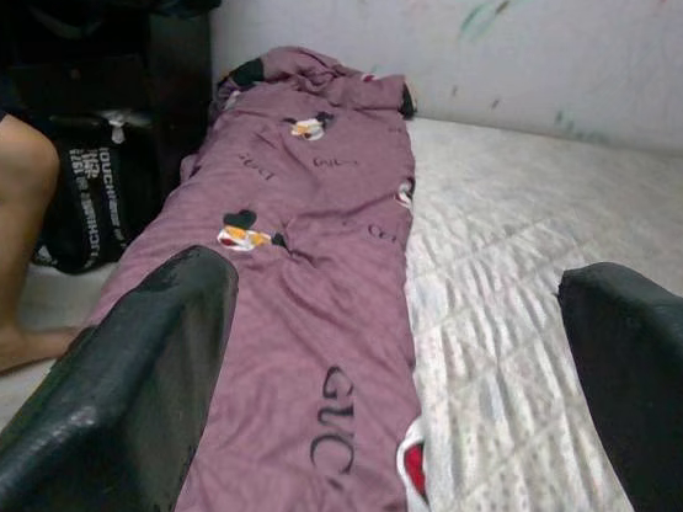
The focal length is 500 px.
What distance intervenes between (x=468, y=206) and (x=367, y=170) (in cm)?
21.7

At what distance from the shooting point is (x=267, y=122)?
1.138 meters

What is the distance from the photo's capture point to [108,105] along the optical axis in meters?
1.121

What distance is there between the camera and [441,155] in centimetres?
121.1

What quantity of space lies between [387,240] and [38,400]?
2.545 feet

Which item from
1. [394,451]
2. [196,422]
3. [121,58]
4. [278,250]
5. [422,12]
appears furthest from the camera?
[422,12]

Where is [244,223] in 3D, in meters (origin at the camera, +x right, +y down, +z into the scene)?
(-0.159, -0.053, 0.825)

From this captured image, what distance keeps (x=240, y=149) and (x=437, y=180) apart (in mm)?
423

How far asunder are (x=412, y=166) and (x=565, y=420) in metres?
0.632

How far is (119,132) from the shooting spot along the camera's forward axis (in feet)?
3.821

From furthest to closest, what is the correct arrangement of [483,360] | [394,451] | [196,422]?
[483,360], [394,451], [196,422]

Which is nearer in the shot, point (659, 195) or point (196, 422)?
point (196, 422)

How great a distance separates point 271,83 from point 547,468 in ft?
3.646

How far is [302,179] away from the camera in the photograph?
0.965 meters

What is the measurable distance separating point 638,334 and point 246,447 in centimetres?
47.8

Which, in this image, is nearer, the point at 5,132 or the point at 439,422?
the point at 439,422

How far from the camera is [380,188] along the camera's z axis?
95.2cm

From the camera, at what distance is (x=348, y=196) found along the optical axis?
0.914 m

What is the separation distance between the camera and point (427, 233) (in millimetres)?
907

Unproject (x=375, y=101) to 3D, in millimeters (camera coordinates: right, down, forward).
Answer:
(89, -398, 1289)

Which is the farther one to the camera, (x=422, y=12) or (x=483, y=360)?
(x=422, y=12)

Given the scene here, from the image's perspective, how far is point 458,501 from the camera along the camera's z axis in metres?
0.497

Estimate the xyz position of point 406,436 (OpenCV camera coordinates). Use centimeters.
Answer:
(6.7, 18.5, 51.4)
